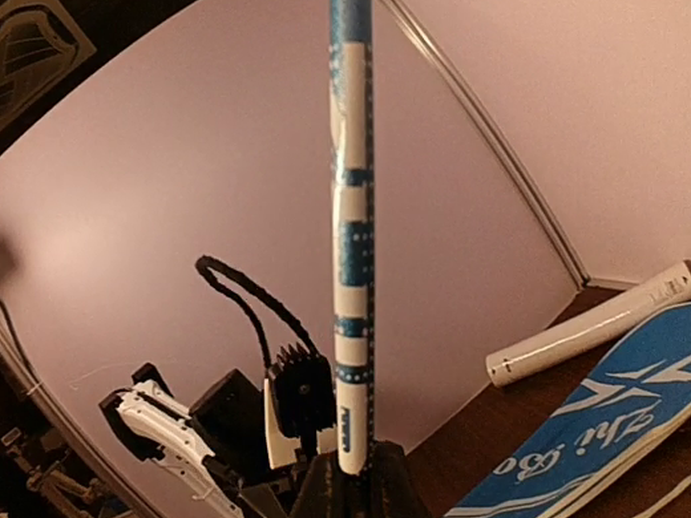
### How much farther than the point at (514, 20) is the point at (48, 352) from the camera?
The point at (48, 352) is farther by 117 millimetres.

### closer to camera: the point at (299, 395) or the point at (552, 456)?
That would be the point at (299, 395).

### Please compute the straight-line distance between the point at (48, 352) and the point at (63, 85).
Close to 2159 millimetres.

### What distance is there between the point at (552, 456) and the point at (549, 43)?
About 596 millimetres apart.

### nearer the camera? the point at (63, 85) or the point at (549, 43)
Pretty sure it's the point at (549, 43).

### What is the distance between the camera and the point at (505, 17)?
612 millimetres, roughly.

